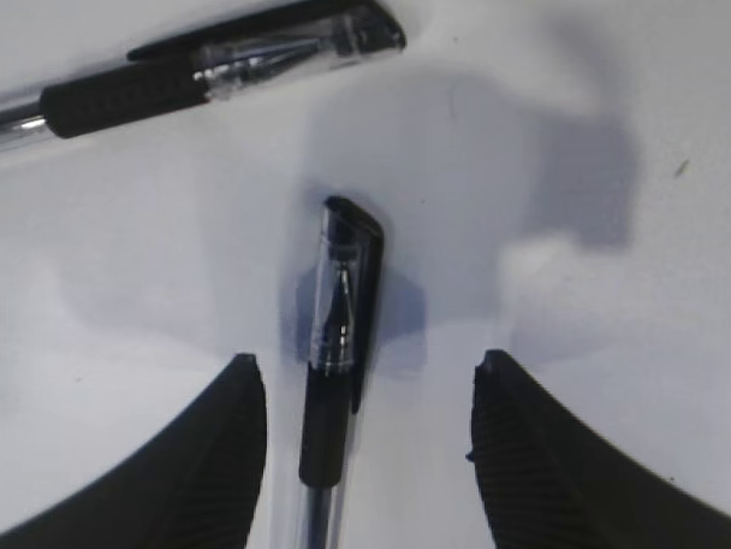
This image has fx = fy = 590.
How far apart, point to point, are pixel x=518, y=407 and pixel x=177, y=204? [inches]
3.1 inches.

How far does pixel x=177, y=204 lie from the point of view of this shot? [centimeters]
12.5 centimeters.

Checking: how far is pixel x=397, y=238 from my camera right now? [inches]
5.0 inches.

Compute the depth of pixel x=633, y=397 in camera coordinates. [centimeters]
13.8 centimeters.

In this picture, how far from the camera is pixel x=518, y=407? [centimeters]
9.3 centimeters.

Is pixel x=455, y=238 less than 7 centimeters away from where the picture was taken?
No.

